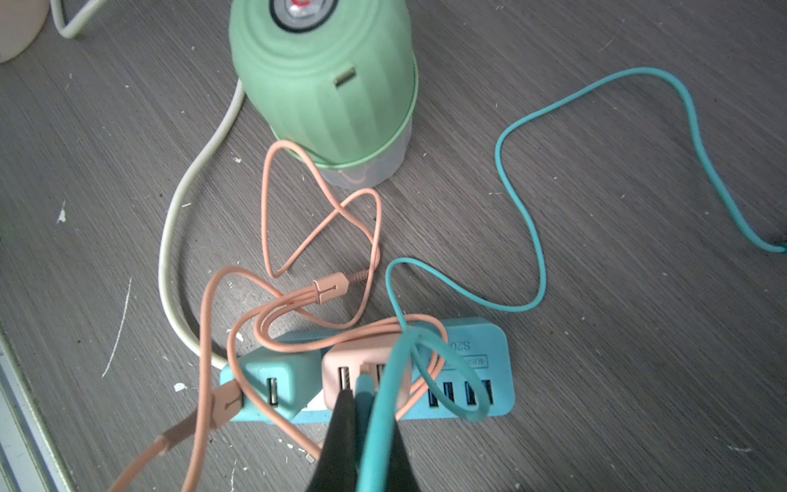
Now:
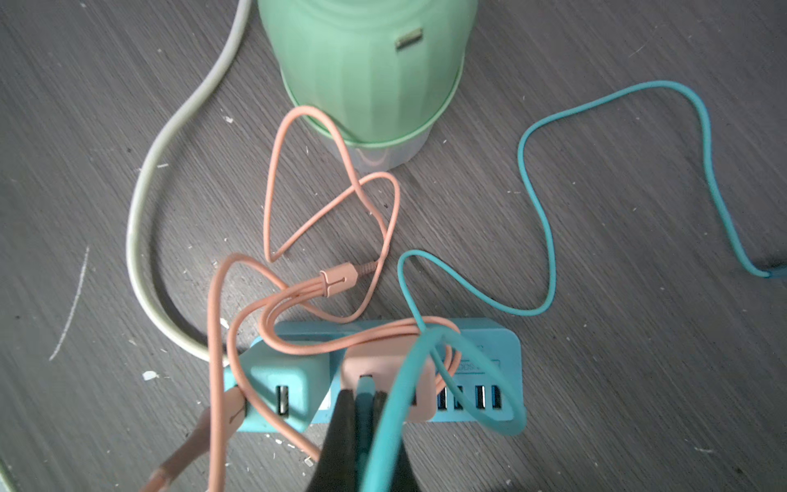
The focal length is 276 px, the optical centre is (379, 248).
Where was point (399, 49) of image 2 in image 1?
[338, 86]
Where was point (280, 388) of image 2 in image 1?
[271, 380]
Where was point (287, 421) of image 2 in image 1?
[276, 410]
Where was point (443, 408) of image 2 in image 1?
[435, 405]
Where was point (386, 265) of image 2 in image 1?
[377, 272]
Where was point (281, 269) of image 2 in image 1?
[286, 284]
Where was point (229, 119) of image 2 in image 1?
[238, 160]
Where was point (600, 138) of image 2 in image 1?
[578, 131]
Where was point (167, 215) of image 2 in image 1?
[191, 245]
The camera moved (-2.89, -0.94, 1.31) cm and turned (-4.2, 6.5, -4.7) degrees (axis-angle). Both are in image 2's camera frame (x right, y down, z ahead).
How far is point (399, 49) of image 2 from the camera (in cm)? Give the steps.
In image 1: (338, 86)
Lens distortion: small, but non-square pixels can throw off triangulation
Depth by eye ~ 8.7 cm
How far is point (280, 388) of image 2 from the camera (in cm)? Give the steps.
In image 1: (271, 380)
Lens distortion: small, but non-square pixels can throw off triangulation
Depth by eye ~ 11.2 cm
